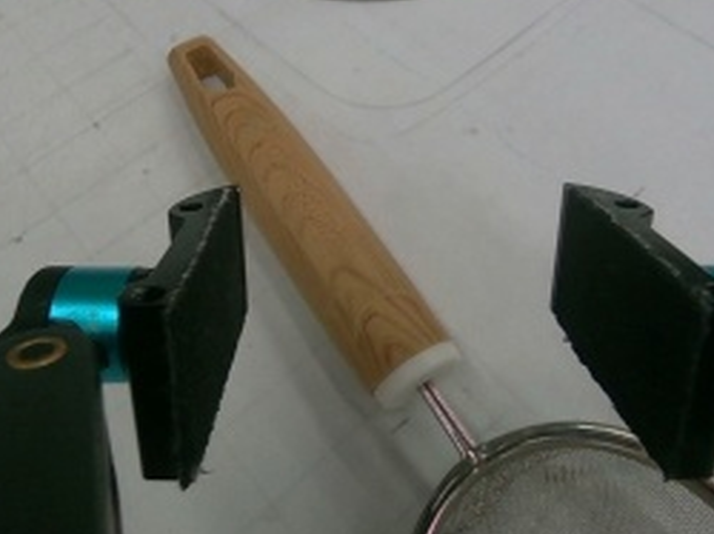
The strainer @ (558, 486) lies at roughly 12.8 centimeters from the camera.
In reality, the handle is 2.1 centimeters wide.
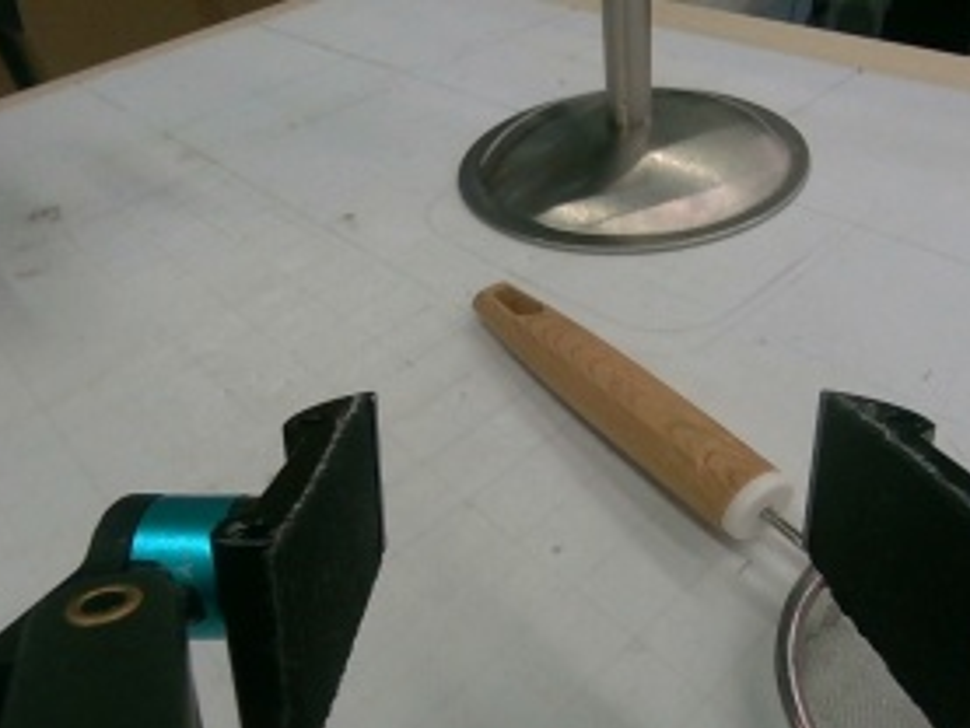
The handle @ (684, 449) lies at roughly 18.2 centimeters from the camera.
